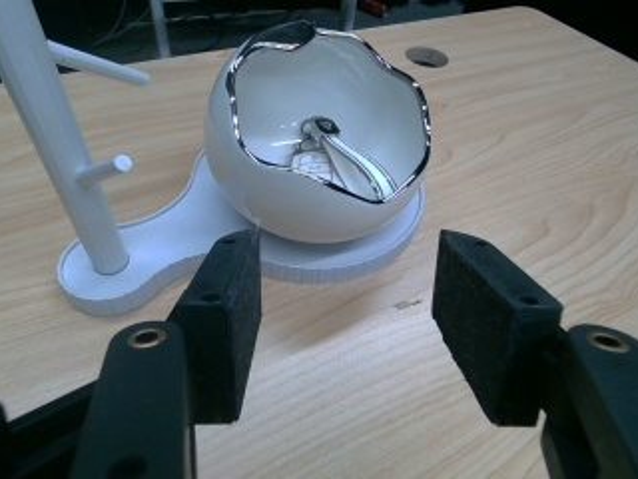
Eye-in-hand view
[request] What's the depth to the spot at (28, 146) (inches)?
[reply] About 13.1 inches from the camera.
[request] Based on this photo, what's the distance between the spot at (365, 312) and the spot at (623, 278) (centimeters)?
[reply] ~18.6 centimeters
